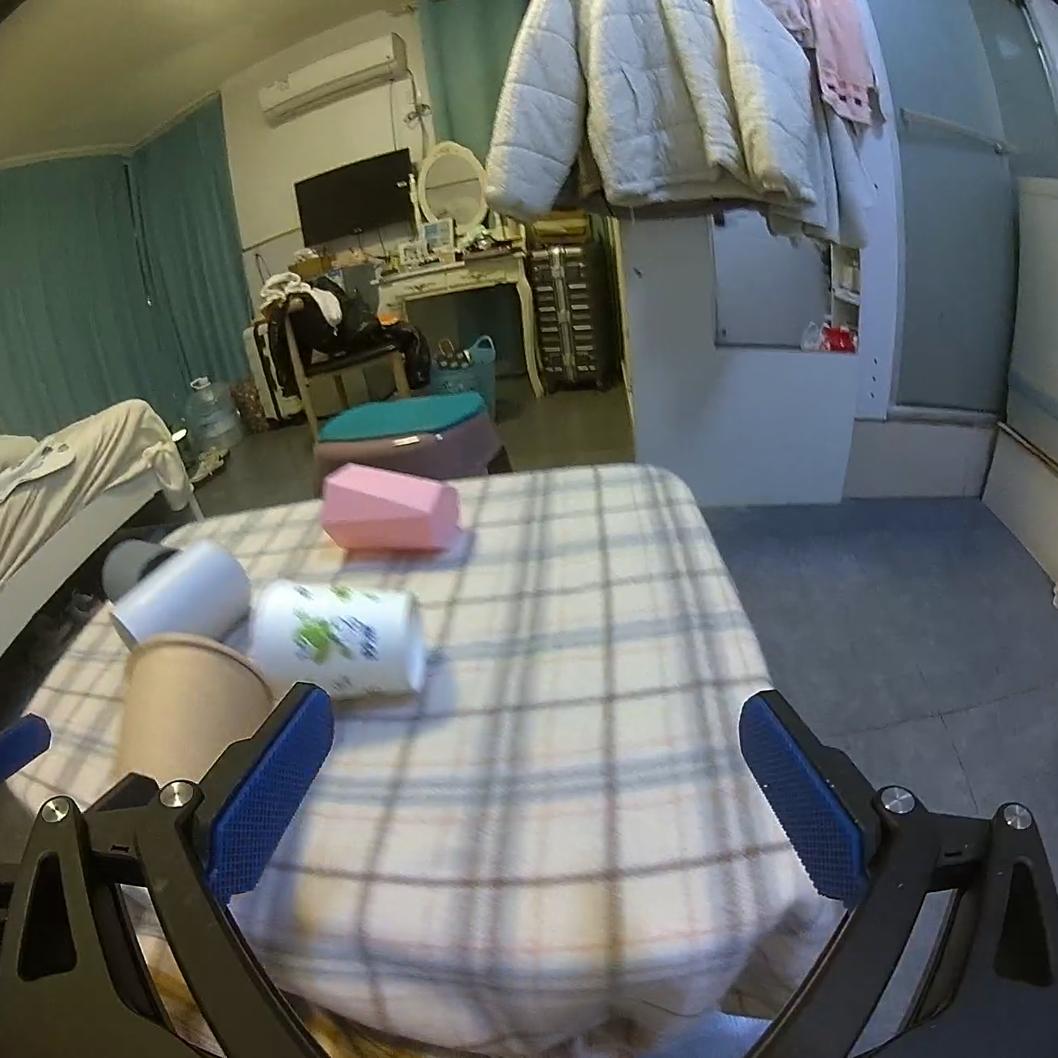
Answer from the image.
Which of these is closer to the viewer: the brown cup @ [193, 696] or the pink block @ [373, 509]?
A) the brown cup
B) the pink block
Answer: A
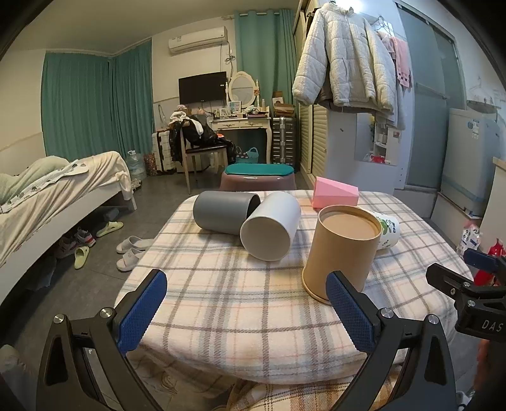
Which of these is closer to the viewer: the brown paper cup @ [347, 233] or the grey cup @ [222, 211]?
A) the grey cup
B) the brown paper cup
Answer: B
